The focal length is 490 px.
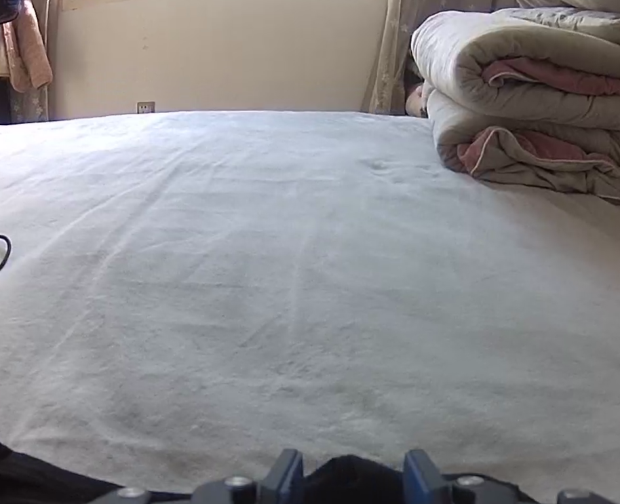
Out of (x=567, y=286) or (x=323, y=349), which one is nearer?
(x=323, y=349)

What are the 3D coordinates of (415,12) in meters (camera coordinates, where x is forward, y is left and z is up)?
(1.844, -0.410, 1.018)

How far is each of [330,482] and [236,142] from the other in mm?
709

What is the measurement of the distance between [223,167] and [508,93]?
0.429m

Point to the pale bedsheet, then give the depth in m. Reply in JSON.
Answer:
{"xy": [292, 276], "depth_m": 0.397}

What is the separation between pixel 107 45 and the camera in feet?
6.580

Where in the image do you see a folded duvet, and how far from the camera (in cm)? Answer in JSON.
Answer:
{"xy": [567, 113], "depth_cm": 66.3}

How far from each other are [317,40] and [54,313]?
1.977 meters

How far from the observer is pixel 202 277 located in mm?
389

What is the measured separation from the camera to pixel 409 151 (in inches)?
33.17

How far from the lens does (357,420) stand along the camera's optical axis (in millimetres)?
251

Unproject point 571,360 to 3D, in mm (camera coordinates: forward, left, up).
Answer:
(302, -183, -70)

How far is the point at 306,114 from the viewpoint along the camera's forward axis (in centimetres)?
113.1

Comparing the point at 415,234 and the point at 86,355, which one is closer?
the point at 86,355

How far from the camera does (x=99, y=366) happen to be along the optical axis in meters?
0.284

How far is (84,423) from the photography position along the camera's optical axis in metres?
0.238

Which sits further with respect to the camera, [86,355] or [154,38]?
[154,38]

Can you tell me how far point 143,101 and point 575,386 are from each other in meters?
2.221

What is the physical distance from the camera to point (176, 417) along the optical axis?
0.247 meters
